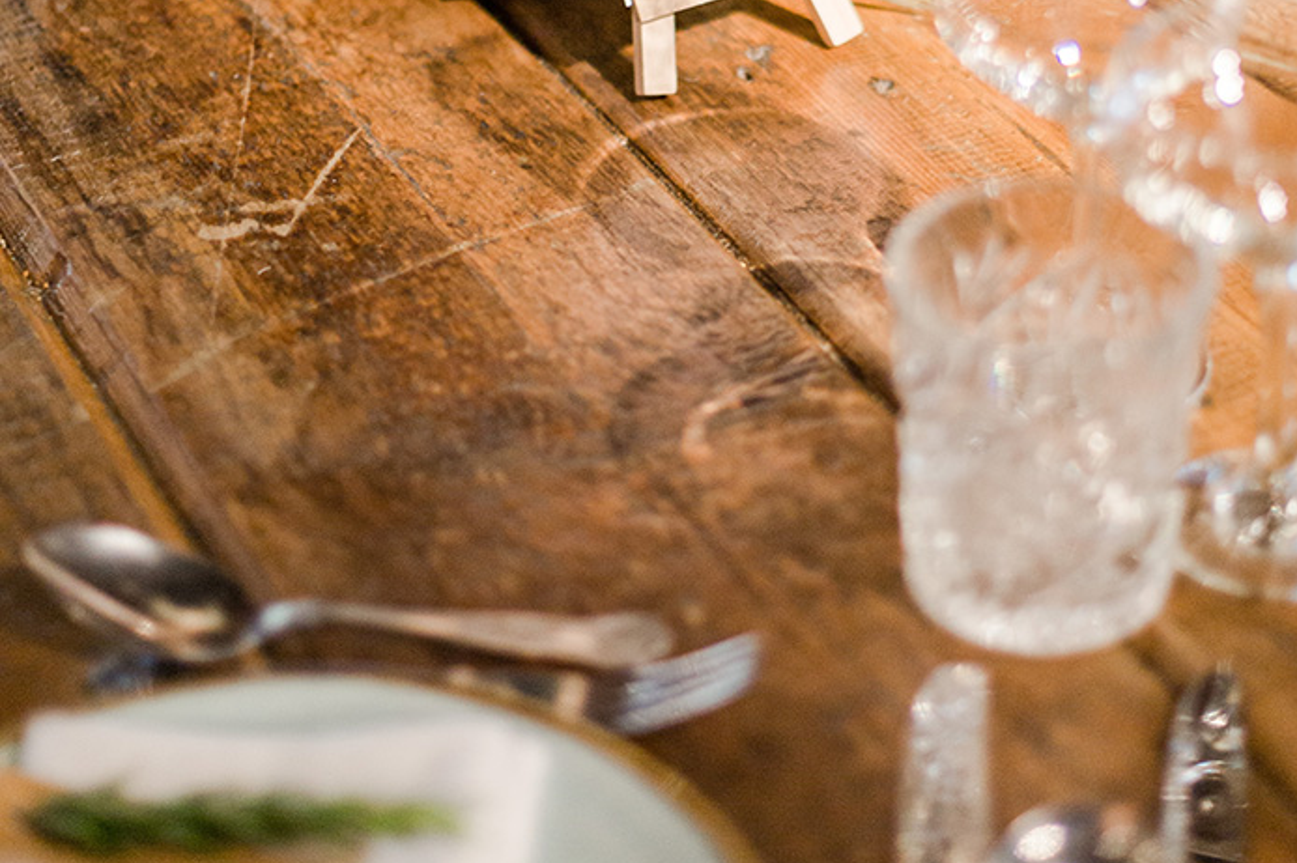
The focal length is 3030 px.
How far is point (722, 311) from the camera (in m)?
0.926
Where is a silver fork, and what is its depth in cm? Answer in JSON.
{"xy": [542, 686], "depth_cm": 78.0}
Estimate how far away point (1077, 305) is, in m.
0.833
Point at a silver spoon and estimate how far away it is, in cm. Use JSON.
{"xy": [240, 624], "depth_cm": 79.6}
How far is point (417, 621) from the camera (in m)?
0.800
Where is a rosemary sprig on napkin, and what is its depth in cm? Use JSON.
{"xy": [223, 822], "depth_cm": 72.0}
